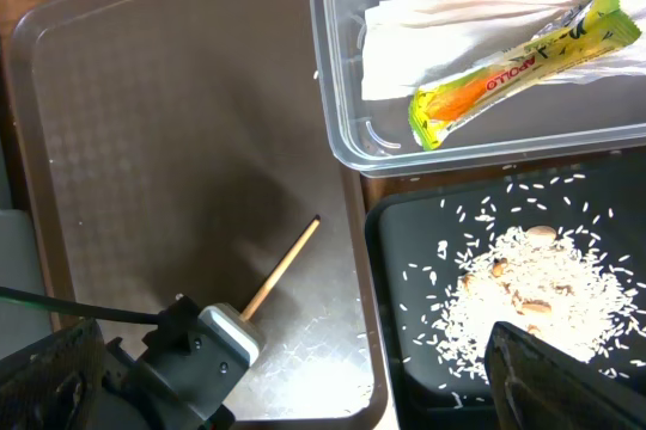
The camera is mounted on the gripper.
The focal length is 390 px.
Along the approach direction, how far is the black tray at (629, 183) past the fingertips? Answer in cm.
Answer: 17.0 centimeters
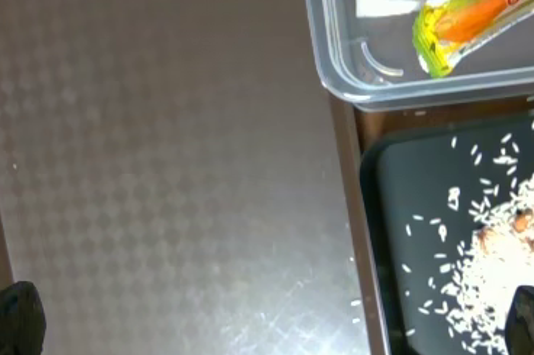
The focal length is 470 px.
Along the approach direction, how far is the snack wrapper past the fingertips? Answer in cm.
Answer: 18.7 centimeters
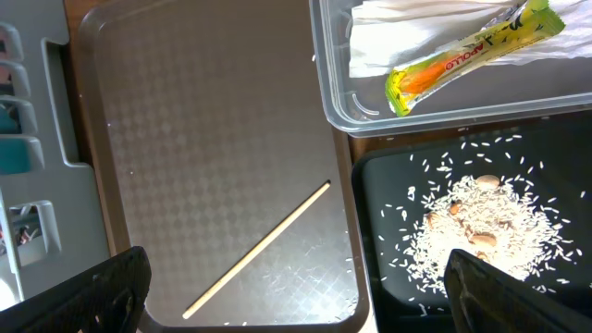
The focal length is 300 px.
Along the approach direction, how far is the black tray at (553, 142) past the fingertips? Answer in cm.
Answer: 17.0 centimeters
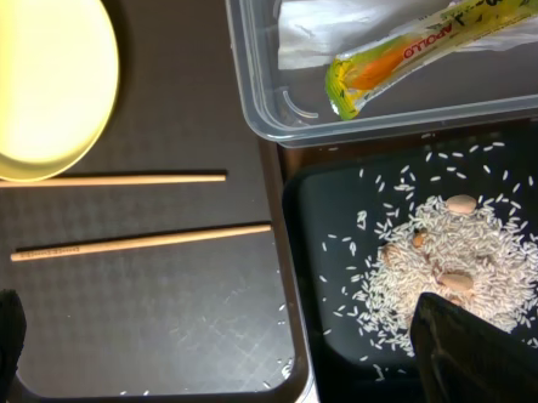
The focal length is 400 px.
Along the approach direction, how far is the snack wrapper past the fingertips? Answer in cm.
Answer: 19.4 centimeters
